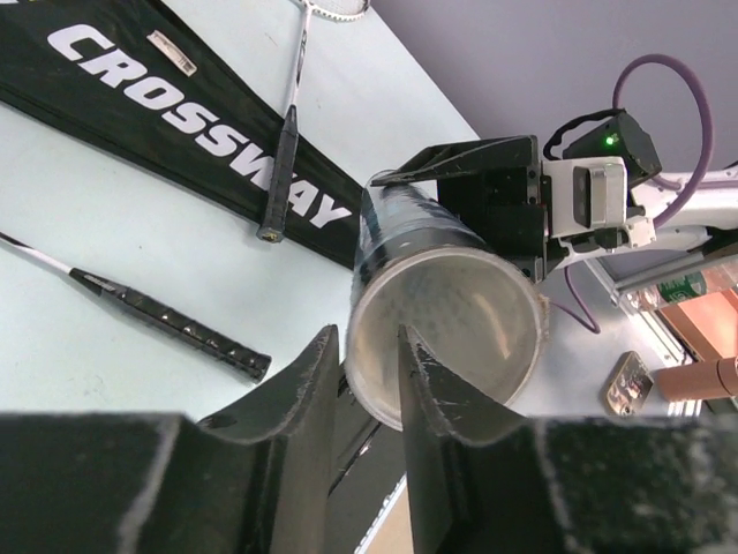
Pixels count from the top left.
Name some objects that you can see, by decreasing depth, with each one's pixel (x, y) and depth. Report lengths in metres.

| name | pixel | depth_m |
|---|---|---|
| orange box | [708, 324] | 0.985 |
| plastic bottle | [644, 300] | 0.879 |
| brown cylindrical container | [702, 380] | 0.785 |
| badminton racket | [271, 229] | 0.496 |
| badminton racket | [140, 306] | 0.416 |

